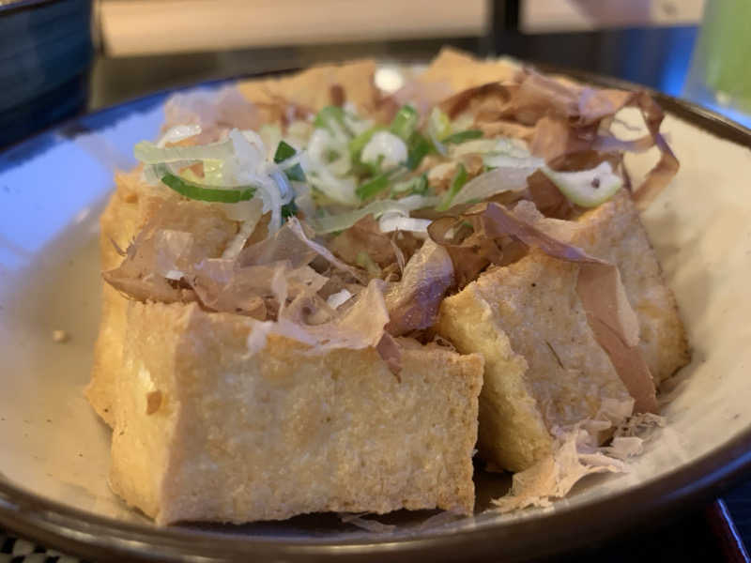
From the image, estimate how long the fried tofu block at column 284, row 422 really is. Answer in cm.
5.3cm.
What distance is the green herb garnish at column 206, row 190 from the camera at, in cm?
18.5cm.
